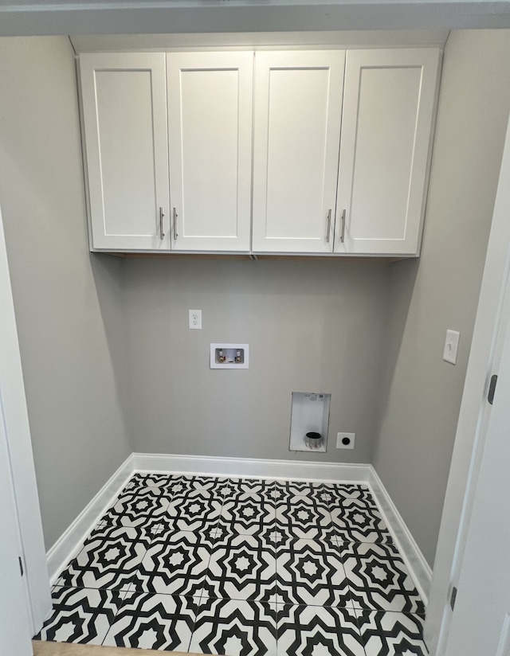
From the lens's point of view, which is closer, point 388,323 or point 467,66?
point 467,66

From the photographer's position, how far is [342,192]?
1.51m

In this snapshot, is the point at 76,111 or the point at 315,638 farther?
the point at 76,111

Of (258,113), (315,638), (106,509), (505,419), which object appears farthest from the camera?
(106,509)

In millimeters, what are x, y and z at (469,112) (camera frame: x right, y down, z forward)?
(856, -859, 1192)

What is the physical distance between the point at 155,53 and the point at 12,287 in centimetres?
128

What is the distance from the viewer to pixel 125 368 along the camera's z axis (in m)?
2.04

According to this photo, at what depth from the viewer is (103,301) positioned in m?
1.79

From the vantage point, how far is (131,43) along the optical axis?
1452mm

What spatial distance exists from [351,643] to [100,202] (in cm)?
227

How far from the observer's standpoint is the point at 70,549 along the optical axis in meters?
1.50

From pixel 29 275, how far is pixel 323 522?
196cm

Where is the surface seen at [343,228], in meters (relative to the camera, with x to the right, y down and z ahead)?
(0.45, -0.51, 1.53)

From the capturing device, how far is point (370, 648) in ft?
3.76

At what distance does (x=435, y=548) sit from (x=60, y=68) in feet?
9.01

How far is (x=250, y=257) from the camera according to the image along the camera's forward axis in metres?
1.79

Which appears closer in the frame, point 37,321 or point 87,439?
point 37,321

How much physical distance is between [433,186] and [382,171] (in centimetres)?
25

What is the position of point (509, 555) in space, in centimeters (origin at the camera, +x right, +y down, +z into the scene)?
(70, 63, 83)

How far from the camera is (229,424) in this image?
210cm

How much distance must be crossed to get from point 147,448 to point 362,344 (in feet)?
5.52

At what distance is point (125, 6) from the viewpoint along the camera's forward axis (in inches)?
25.0

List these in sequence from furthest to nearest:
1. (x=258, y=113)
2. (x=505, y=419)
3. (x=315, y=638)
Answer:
(x=258, y=113), (x=315, y=638), (x=505, y=419)
